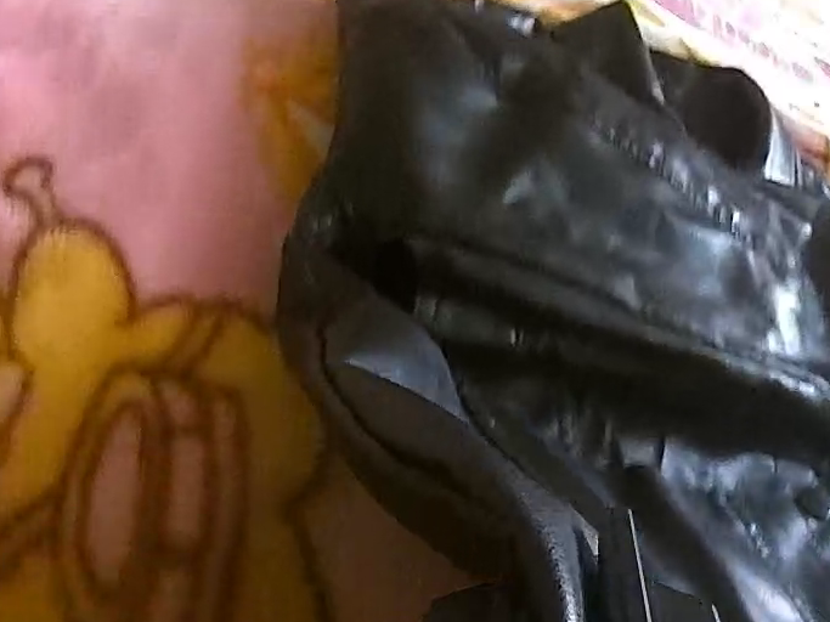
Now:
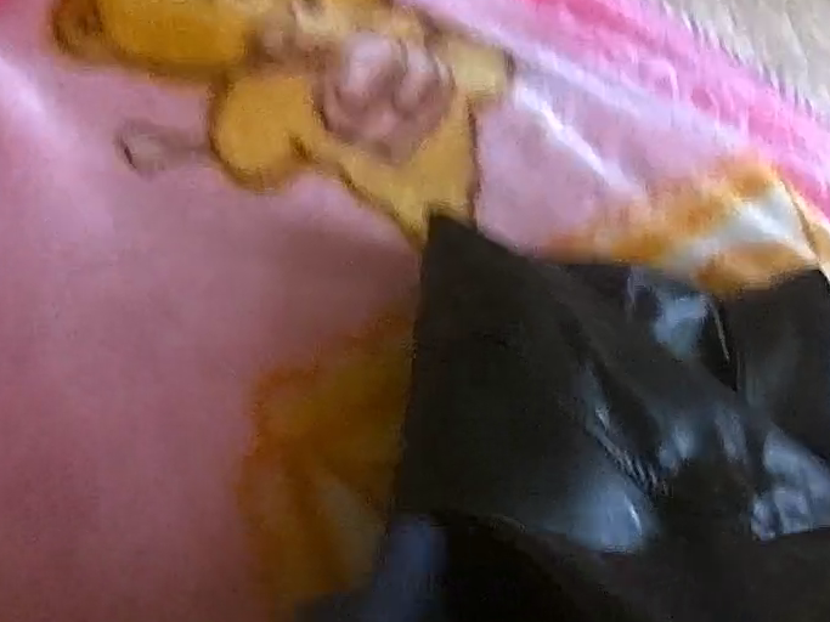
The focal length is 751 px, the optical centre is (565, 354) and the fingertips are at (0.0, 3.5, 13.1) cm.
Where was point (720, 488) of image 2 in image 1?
[548, 84]
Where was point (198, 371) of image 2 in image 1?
[203, 55]
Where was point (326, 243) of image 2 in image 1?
out of view
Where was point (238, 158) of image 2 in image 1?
out of view
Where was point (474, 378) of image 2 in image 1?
[377, 27]
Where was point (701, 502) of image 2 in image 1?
[535, 90]
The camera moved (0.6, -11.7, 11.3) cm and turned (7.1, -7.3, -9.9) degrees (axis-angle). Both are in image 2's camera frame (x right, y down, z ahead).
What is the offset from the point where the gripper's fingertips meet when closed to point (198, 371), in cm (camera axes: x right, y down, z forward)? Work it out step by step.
Same point in image 1: (203, 55)
Lens distortion: too large to triangulate
Depth ≈ 19.1 cm
Right of the camera ≈ -10.2 cm
Down from the camera ≈ 0.5 cm
From the fingertips = (right, down, depth) - fingertips = (-10.2, 0.5, 19.1) - (0.0, 3.5, 13.1) = (-10.2, -3.0, 6.0) cm
Between the fingers? no
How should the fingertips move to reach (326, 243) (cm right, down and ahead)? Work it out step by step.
Same point in image 1: out of view, so can't triangulate
Depth ≈ 24.4 cm
Right of the camera ≈ -8.1 cm
Down from the camera ≈ -3.8 cm
From the fingertips = (right, down, depth) - fingertips = (-8.1, -3.8, 24.4) - (0.0, 3.5, 13.1) = (-8.1, -7.3, 11.3) cm
Between the fingers? no
